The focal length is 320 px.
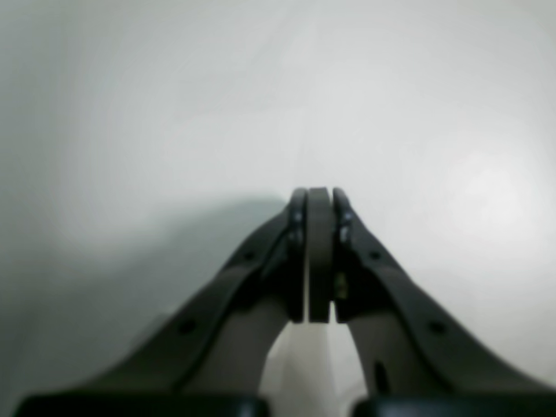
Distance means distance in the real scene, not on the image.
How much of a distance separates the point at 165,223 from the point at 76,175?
4.0 centimetres

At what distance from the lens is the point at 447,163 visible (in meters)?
0.14

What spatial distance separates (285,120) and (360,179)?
4.3cm

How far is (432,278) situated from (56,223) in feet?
0.53

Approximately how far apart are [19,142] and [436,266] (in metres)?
0.18

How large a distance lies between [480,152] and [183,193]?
0.447ft

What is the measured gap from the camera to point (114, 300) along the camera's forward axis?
0.14 m

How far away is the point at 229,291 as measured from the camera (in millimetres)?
74

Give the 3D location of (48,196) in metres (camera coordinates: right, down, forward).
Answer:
(-0.092, -0.005, 0.138)

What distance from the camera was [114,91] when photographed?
0.14 meters

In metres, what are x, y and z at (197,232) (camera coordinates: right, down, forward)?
(-0.033, 0.010, 0.137)

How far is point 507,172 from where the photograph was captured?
13.9 cm

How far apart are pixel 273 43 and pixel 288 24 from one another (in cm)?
1.0

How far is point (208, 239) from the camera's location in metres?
0.14

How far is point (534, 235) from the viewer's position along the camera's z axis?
14.0cm

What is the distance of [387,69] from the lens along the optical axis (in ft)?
0.45

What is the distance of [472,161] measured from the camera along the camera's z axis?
14.0 centimetres

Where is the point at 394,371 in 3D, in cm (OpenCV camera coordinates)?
(2.5, 3.6, 6.6)
